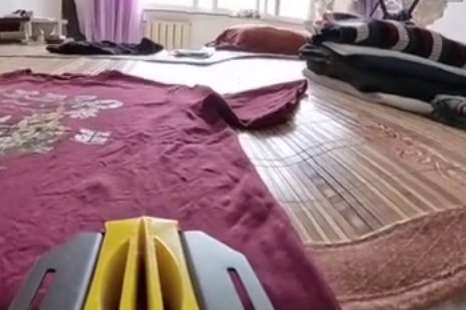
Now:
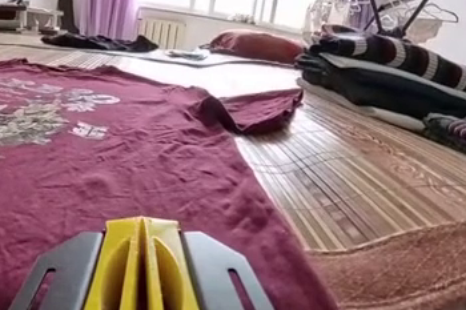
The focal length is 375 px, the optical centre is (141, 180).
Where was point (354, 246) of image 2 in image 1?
[358, 237]
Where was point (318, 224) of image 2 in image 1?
[322, 215]
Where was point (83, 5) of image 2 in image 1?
[87, 12]
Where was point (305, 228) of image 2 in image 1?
[308, 220]
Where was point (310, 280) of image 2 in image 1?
[311, 274]
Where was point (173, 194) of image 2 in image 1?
[174, 194]
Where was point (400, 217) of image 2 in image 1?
[405, 204]
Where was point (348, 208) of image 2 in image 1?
[352, 197]
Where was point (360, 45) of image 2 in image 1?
[362, 32]
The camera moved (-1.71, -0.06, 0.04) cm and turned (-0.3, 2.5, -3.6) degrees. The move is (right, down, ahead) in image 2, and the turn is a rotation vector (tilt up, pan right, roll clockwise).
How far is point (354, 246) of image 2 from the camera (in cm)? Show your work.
Same point in image 1: (358, 237)
Lens distortion: too large to triangulate
Estimated depth: about 28.6 cm
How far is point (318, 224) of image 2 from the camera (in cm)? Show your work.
Same point in image 1: (322, 215)
Lens distortion: too large to triangulate
Estimated depth: about 33.2 cm
